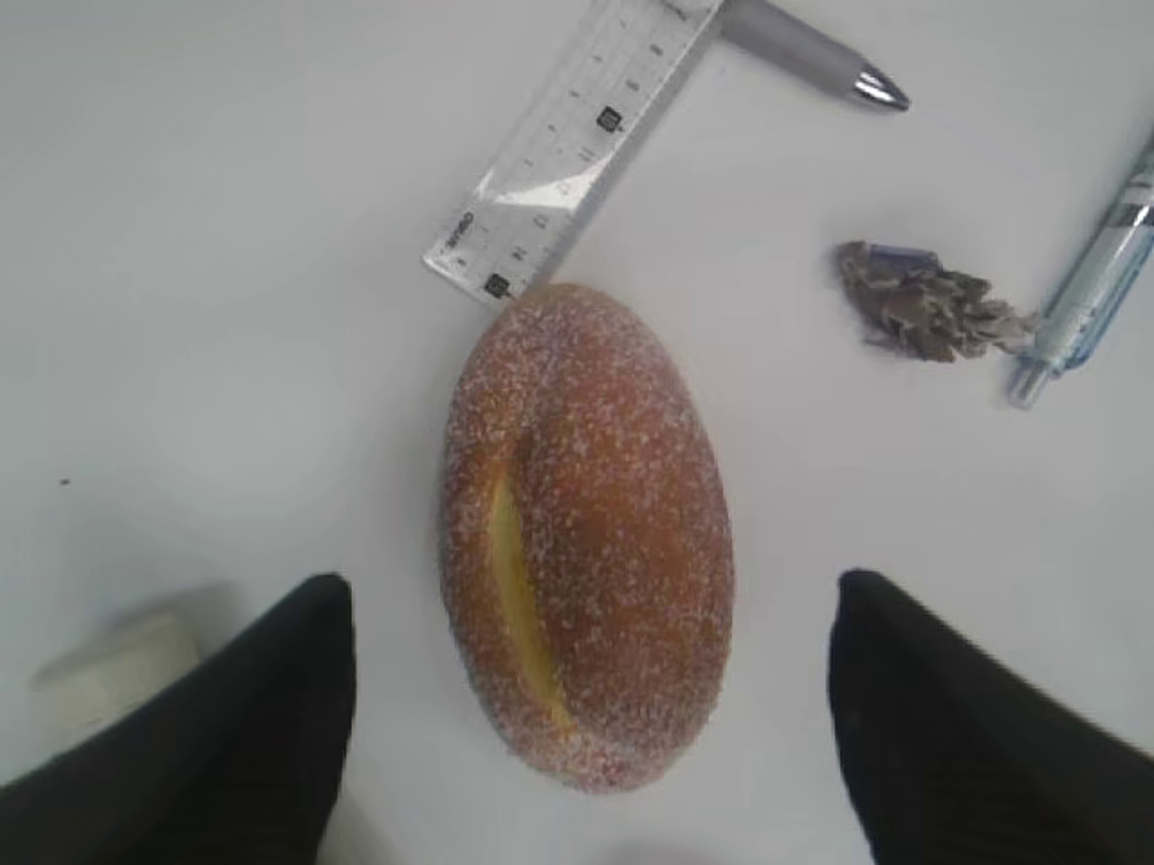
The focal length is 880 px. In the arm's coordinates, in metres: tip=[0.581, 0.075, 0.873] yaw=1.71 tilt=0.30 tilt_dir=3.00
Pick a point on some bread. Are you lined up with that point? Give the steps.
Bread: pixel (586, 557)
Going straight down, the gripper lands at: (570, 549)
Error right in the picture ≈ 0.003 m
Error up in the picture ≈ -0.001 m
Picture right, in the arm's axes = (cos(yaw), sin(yaw)) = (cos(1.71), sin(1.71)) = (-0.139, 0.990)
Picture up, in the arm's axes = (-sin(yaw), cos(yaw)) = (-0.990, -0.139)
Move = error right × picture right + error up × picture up = 0.003 × (-0.139, 0.990) + (-0.001) × (-0.990, -0.139) = (0.001, 0.003) m
Goal = tip + move = (0.581, 0.075) + (0.001, 0.003) = (0.582, 0.078) m
Length of the move = √(0.001² + 0.003²) = 0.003 m
Lined up (within 0.02 m)? 0.003 < 0.02, so yes
